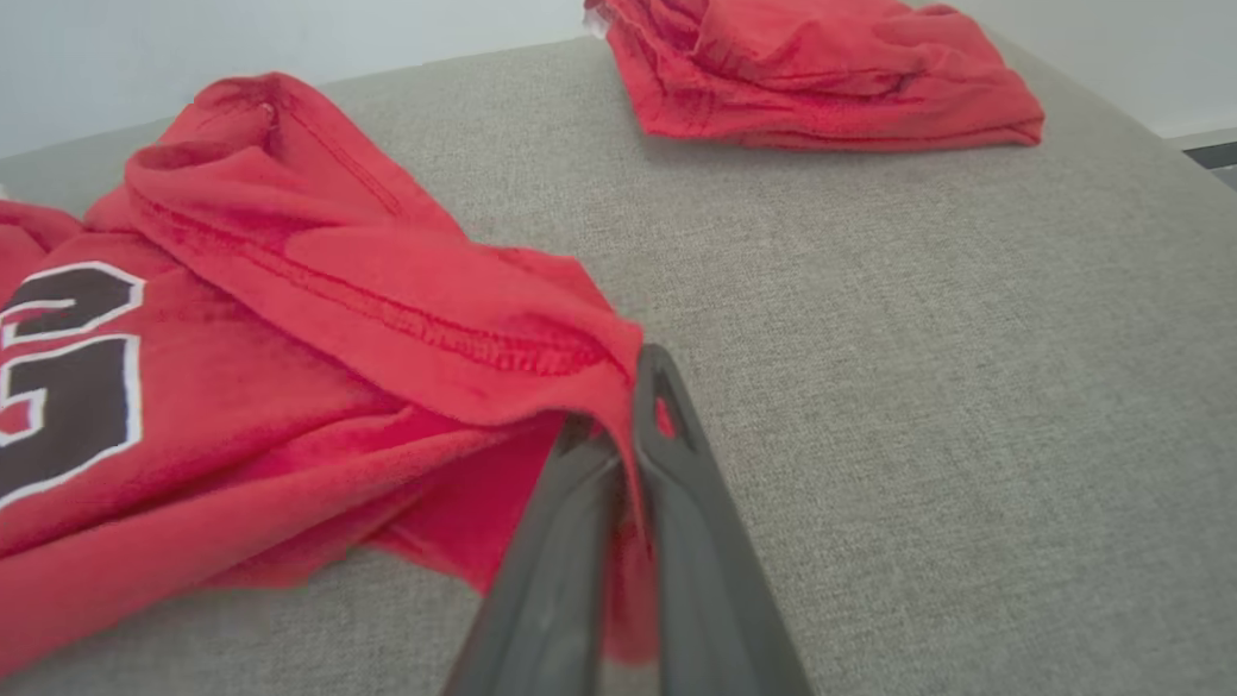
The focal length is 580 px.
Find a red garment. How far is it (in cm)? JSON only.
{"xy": [774, 55], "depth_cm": 20.1}
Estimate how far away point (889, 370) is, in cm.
16.8
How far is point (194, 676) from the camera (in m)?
0.129
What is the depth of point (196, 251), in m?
0.170
